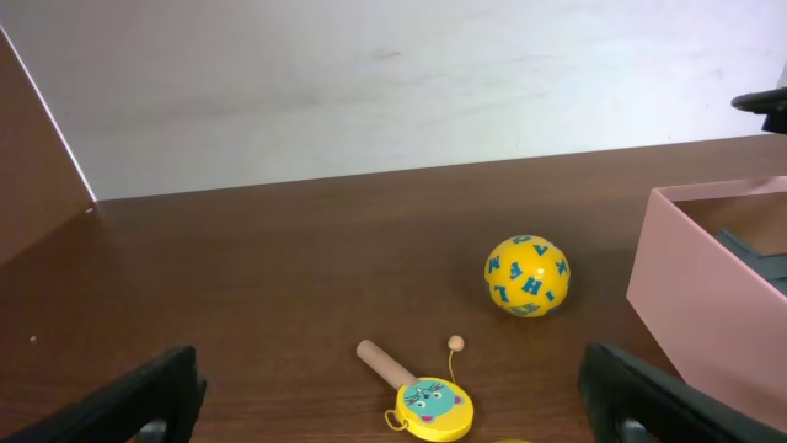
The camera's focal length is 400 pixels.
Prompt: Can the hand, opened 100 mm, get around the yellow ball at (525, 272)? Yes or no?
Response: Yes.

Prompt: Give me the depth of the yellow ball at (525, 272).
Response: 314 mm.

